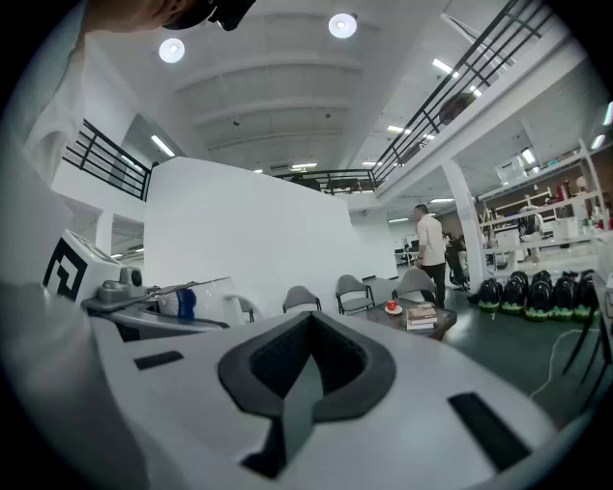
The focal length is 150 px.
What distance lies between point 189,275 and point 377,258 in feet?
17.823

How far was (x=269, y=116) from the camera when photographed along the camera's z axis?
387.0cm

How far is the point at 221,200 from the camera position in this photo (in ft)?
6.987

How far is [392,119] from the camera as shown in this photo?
3.976m

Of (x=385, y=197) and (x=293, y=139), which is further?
(x=293, y=139)

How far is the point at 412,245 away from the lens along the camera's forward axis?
18.880 ft

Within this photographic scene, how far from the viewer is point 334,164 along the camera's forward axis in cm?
666.5

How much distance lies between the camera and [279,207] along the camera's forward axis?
224.1 cm

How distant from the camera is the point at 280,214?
2.227 metres

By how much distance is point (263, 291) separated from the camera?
205.3 centimetres

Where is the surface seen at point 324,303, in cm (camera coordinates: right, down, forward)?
(27.2, 90.4, 213.5)

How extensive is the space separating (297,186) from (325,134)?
14.493 ft

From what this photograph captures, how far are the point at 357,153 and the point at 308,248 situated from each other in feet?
15.873

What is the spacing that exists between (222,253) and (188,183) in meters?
1.499

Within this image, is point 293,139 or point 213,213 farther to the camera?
point 293,139

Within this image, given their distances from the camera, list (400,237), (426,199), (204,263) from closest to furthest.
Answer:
(204,263) < (426,199) < (400,237)

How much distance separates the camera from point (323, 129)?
4.709m

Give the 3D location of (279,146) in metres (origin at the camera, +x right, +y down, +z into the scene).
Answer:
(-1.114, -4.099, 5.337)

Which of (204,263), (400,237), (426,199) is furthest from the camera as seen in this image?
(400,237)

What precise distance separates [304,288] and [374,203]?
10.818ft

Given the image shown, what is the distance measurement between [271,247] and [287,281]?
560mm

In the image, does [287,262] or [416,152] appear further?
[416,152]

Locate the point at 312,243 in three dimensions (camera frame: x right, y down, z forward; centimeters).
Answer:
(9.7, -3.0, 223.5)
